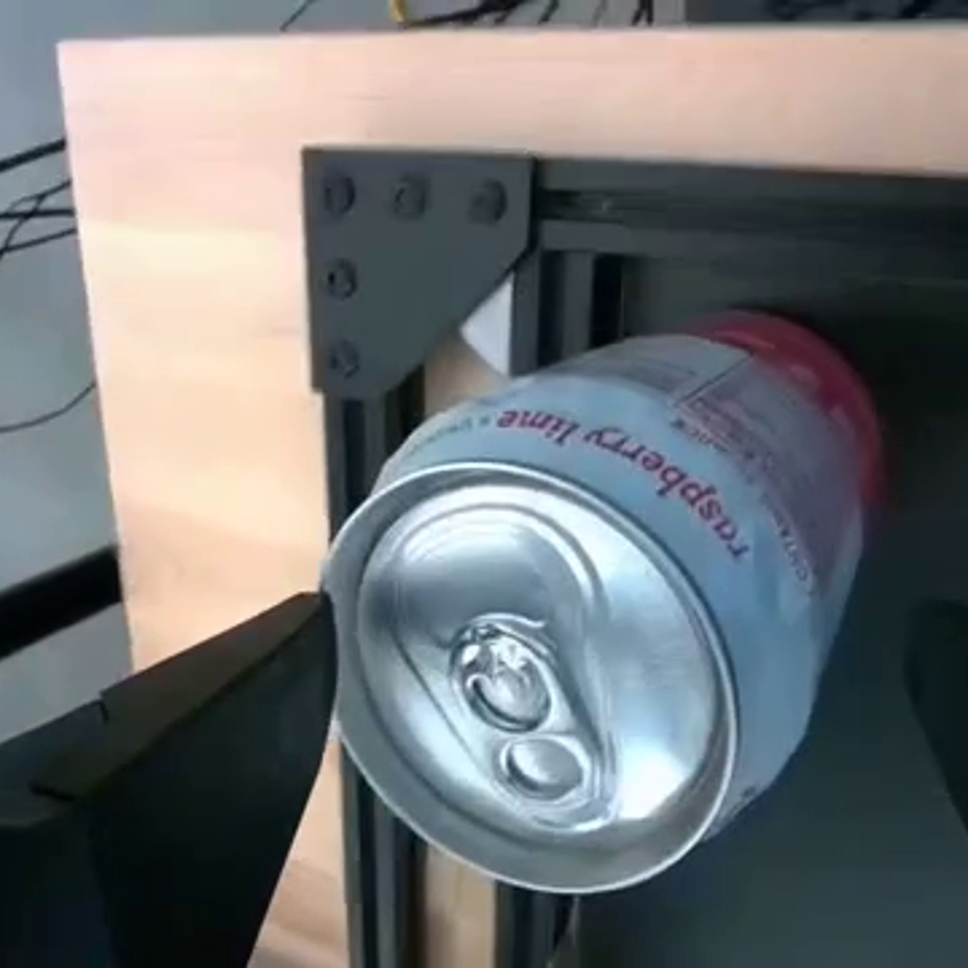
Q: Self-check: in my camera frame, up or down to aim at the dark metal frame rail at x=407, y=200?
A: up
Q: Right or left: which way to slide the gripper toward the dark metal frame rail at x=407, y=200?
A: left
